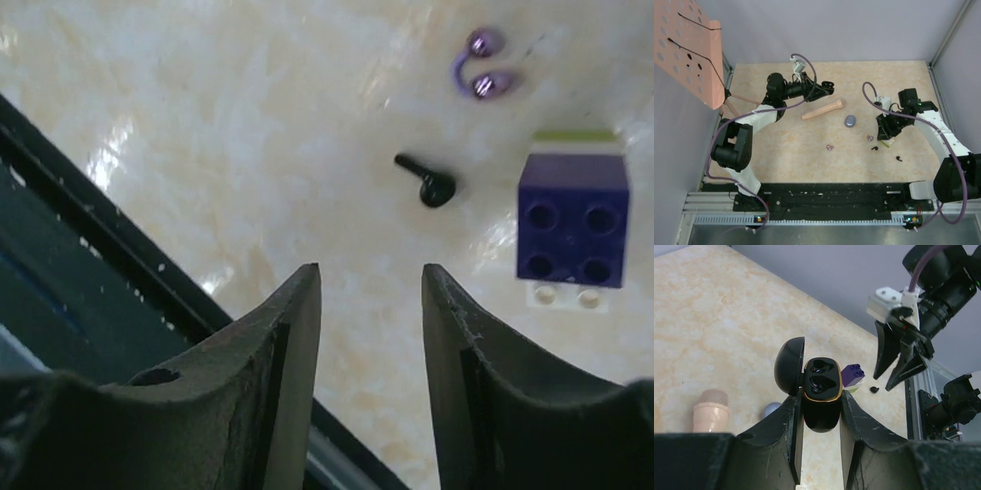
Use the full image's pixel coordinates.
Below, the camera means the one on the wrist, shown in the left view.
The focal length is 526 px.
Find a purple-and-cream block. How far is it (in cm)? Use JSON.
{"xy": [573, 219], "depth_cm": 15.2}
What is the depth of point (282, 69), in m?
0.250
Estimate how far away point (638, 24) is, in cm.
20.0
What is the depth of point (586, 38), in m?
0.207
